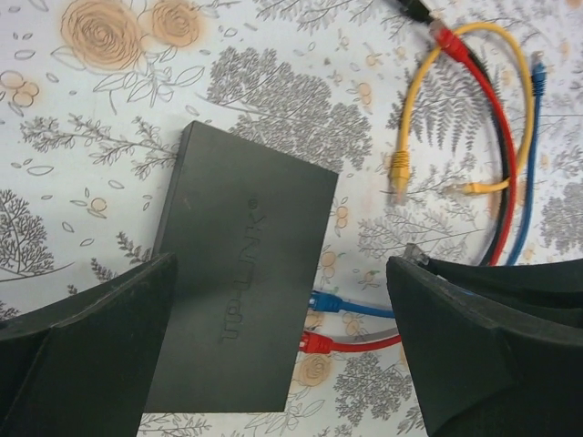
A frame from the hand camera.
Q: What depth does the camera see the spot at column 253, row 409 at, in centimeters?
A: 21.7 cm
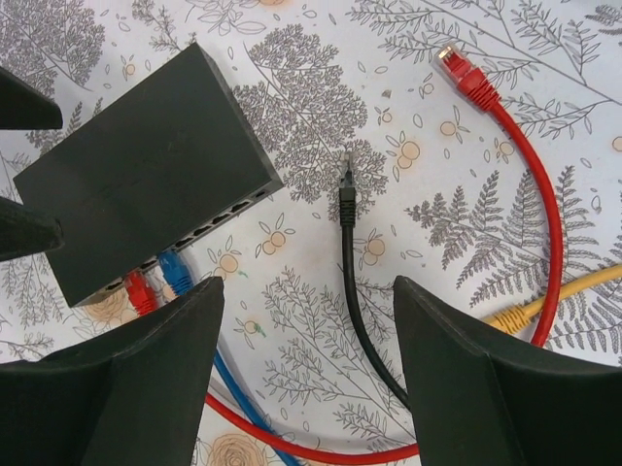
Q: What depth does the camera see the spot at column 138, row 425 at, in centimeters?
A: 7.7 cm
